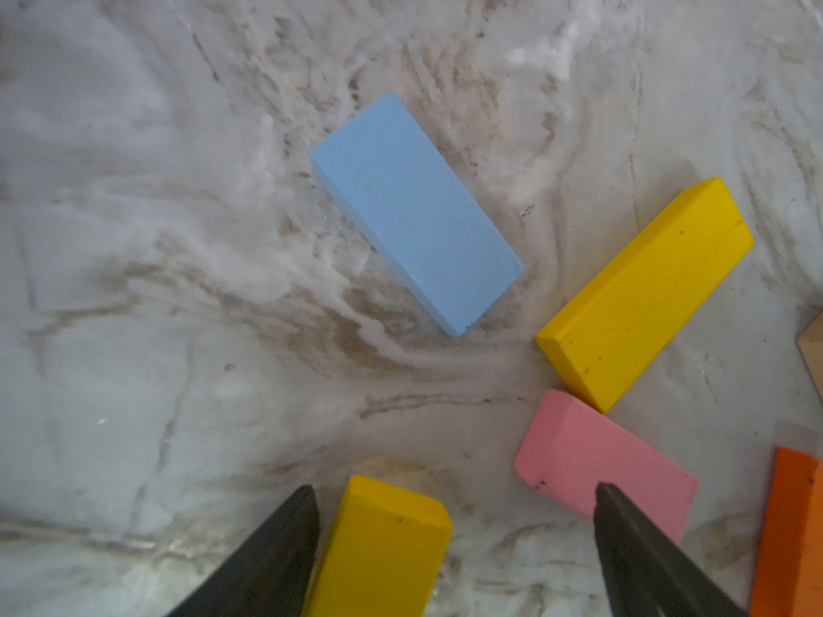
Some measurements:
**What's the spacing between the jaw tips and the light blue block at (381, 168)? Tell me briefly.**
About 87 millimetres straight-line.

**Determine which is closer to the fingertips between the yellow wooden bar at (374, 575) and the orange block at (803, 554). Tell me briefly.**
That would be the yellow wooden bar.

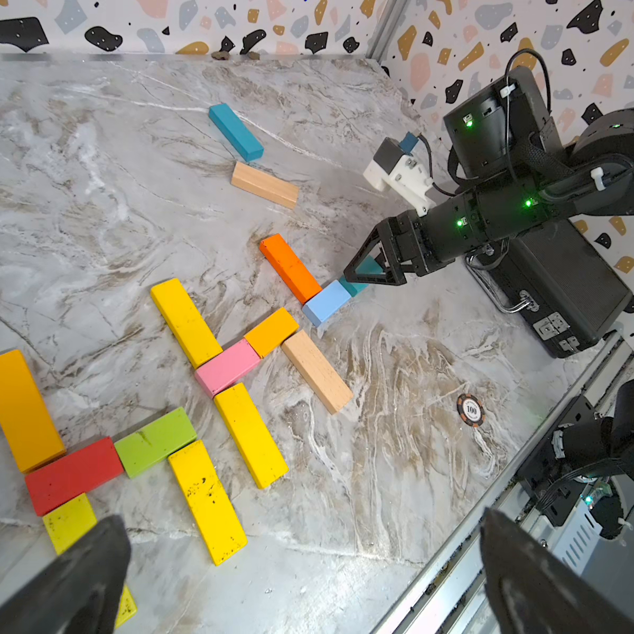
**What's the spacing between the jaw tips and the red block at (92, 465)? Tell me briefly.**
About 249 millimetres straight-line.

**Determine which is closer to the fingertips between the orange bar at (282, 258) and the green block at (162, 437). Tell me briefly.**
That would be the green block.

